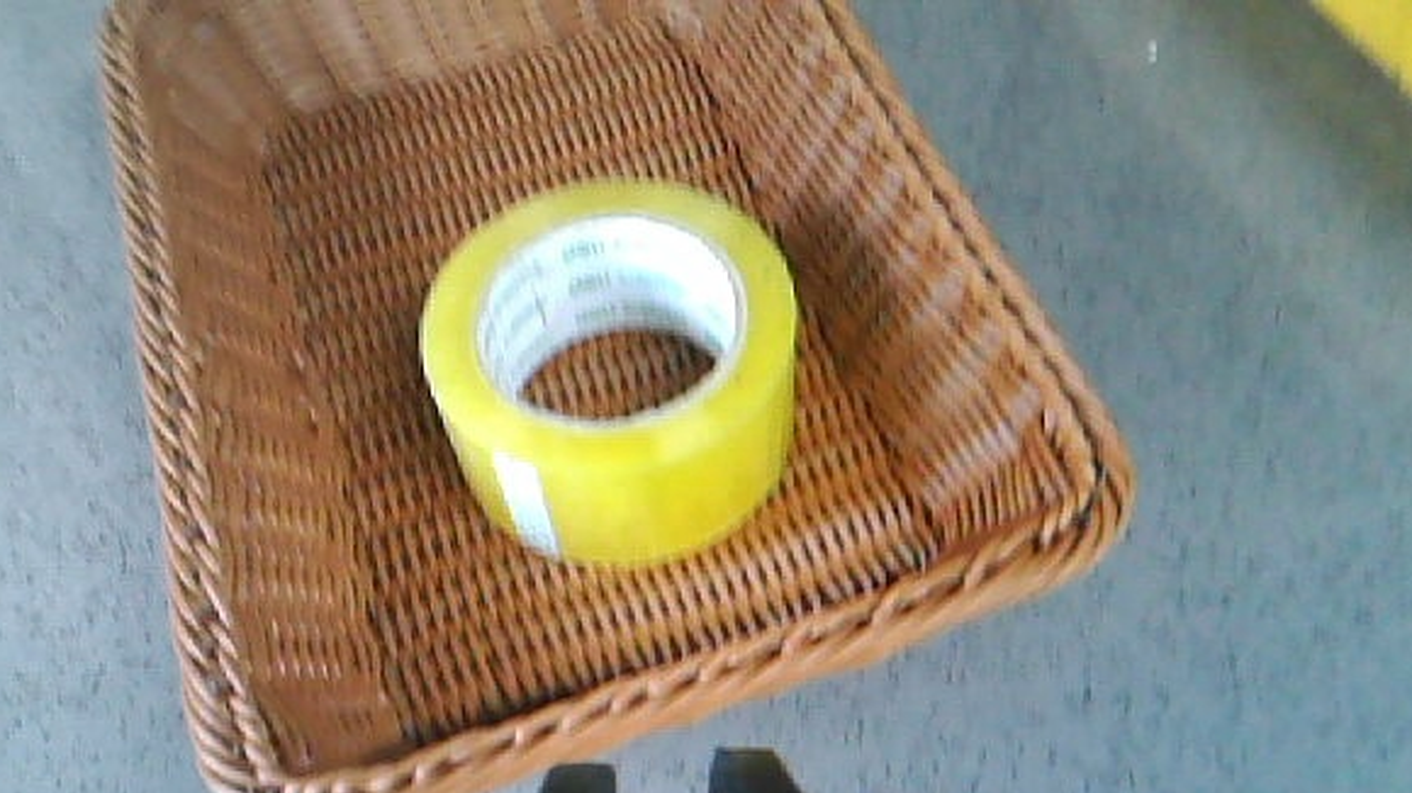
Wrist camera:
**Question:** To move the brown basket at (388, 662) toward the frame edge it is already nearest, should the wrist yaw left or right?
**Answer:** right

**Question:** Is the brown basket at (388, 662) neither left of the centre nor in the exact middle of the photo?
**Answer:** no

